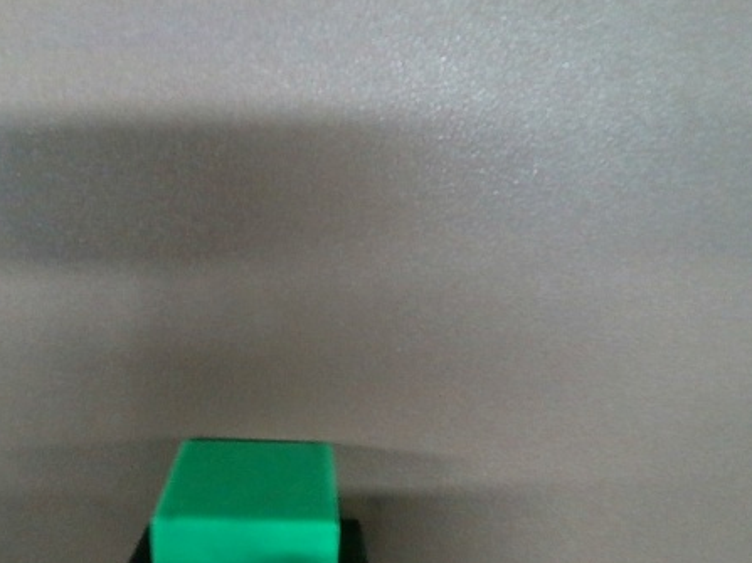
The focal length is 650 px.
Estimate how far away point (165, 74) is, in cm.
13.1
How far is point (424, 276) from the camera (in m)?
0.140
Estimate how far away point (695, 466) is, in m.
0.149
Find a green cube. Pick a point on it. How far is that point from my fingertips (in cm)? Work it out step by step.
Where the fingertips would meet: at (252, 555), depth: about 16.4 cm
Green cube: at (244, 538), depth: about 12.5 cm
Forward = object depth - fingertip depth = 12.5 - 16.4 = -3.9 cm
Right of the fingertips: about 0.1 cm
Down from the fingertips: about -1.7 cm
Total distance = sqrt(forward^2 + right^2 + down^2) = sqrt((-3.9)^2 + 0.1^2 + (-1.7)^2) = 4.3 cm
